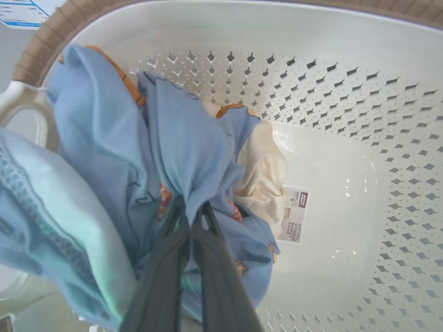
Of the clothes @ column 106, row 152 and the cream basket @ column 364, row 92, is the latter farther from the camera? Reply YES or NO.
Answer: YES
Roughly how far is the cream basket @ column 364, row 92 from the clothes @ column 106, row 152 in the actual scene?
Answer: 16.1 centimetres
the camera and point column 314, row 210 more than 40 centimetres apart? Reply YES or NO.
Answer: NO
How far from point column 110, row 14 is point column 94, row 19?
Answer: 0.8 centimetres
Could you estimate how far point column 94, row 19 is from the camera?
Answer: 9.6 centimetres
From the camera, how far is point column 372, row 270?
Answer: 21.3 centimetres
